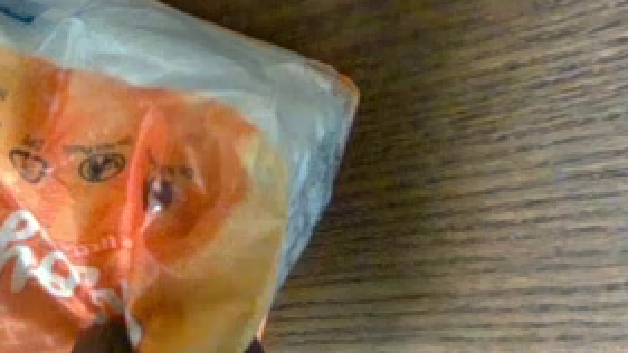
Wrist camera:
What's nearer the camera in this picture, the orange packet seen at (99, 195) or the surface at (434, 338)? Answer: The orange packet seen at (99, 195).
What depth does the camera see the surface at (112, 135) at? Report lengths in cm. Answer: 7.5 centimetres.
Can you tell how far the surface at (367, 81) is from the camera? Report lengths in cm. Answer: 8.4 centimetres.
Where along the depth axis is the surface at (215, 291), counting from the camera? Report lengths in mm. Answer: 77 millimetres.
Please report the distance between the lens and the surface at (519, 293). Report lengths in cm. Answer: 9.2 centimetres.
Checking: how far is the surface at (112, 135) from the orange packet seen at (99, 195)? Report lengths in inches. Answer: 0.3 inches.
